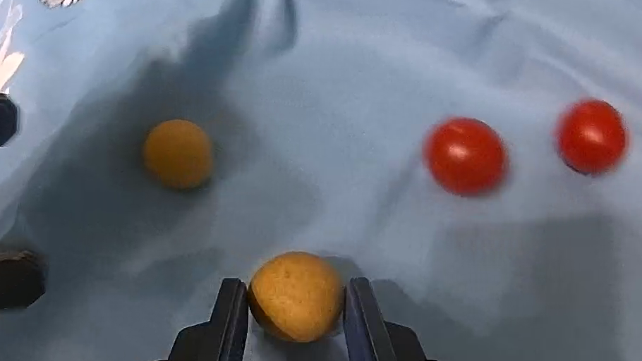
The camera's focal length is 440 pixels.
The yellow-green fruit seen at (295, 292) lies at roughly eleven centimetres from the camera.
